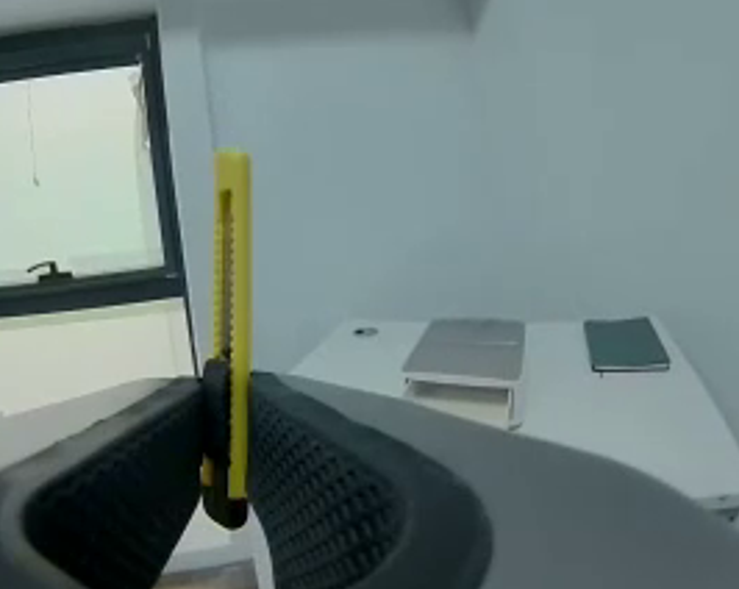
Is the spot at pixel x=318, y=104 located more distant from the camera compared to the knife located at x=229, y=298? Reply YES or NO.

YES

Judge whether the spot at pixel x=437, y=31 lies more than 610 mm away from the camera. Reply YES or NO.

YES

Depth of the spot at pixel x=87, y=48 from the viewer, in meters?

0.928 m

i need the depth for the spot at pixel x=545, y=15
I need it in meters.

1.009 m

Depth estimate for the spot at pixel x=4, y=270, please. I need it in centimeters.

104.9 cm

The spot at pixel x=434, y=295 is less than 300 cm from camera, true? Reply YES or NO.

YES

